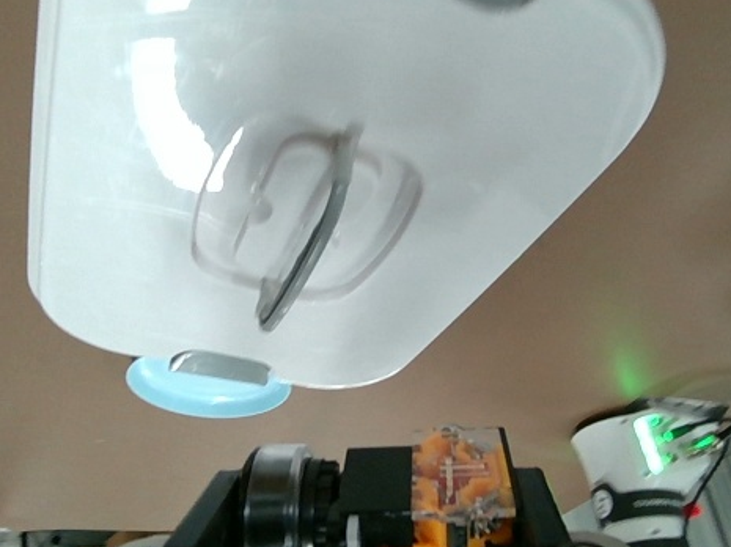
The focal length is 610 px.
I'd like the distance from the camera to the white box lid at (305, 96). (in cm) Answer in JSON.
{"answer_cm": 25.0}
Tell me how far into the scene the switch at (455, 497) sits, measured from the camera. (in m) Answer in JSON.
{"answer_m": 0.136}
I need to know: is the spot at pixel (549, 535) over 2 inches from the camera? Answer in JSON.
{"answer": true}
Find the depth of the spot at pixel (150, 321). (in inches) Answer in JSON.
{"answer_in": 14.8}
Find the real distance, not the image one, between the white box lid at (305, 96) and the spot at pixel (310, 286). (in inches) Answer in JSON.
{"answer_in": 5.1}
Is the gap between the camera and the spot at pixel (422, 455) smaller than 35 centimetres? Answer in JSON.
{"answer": true}
